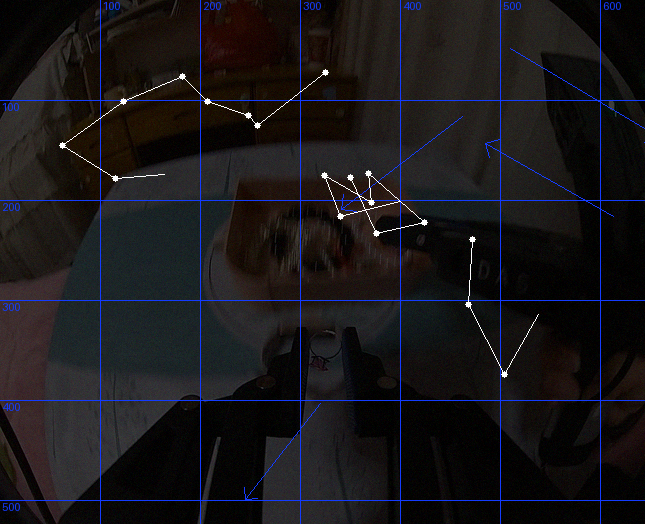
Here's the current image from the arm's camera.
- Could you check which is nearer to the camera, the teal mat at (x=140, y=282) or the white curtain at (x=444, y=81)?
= teal mat
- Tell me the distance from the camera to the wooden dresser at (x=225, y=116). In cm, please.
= 67.0
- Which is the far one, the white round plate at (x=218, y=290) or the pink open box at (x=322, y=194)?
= pink open box
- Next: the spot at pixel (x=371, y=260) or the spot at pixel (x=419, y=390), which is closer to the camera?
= spot at pixel (x=419, y=390)
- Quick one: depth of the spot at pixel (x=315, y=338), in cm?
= 19.3
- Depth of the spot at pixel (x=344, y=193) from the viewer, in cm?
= 26.4
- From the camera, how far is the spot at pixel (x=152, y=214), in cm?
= 26.8
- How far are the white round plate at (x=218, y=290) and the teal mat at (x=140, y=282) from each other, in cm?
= 9.4
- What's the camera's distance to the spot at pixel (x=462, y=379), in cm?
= 17.5
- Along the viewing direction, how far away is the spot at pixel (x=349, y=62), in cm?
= 67.6
